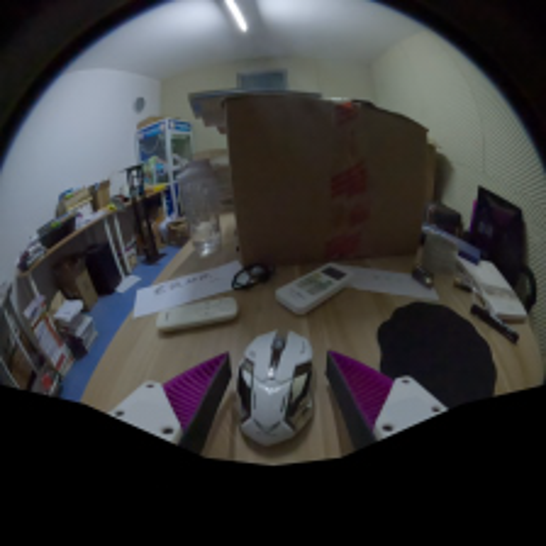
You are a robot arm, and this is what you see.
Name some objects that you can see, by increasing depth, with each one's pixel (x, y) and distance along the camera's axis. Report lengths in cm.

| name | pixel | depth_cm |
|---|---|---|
| white computer mouse | [274, 376] | 15.9 |
| white remote control | [191, 315] | 27.4 |
| white remote control | [305, 293] | 29.7 |
| cardboard box | [313, 181] | 32.5 |
| white paper sheet | [361, 279] | 35.2 |
| white paper sheet | [213, 281] | 37.2 |
| cardboard box | [176, 230] | 233.2 |

